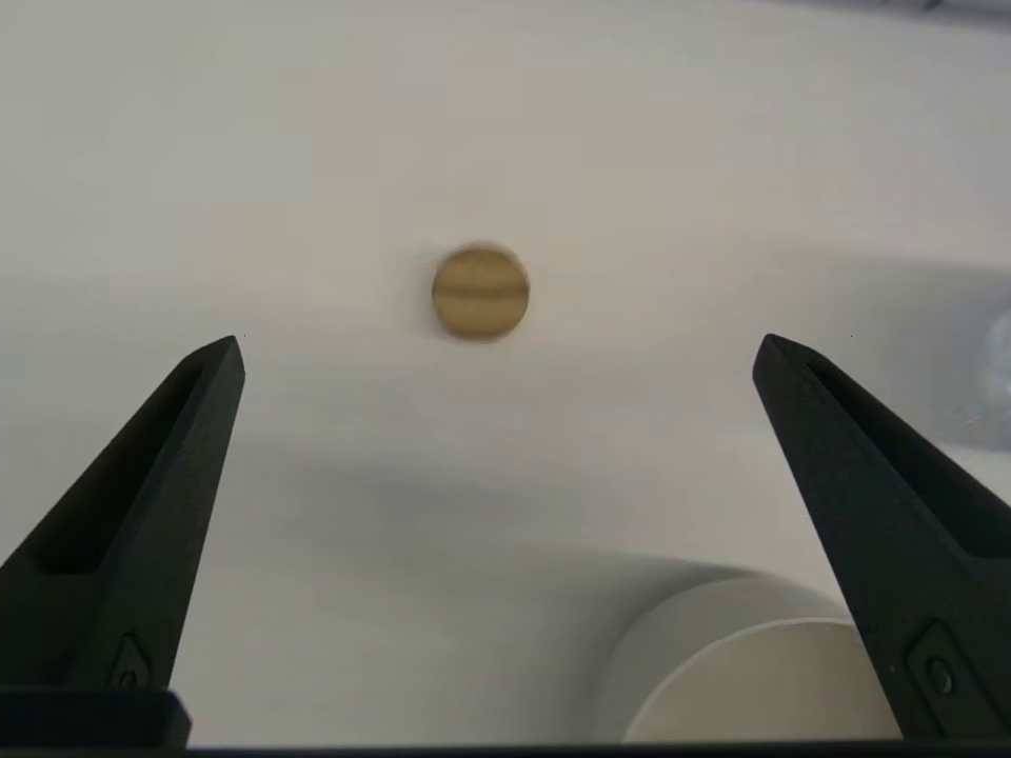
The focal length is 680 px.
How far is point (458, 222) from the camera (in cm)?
25.1
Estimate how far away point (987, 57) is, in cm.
24.9
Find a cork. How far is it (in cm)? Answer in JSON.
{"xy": [481, 287], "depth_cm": 22.2}
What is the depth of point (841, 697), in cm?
24.6
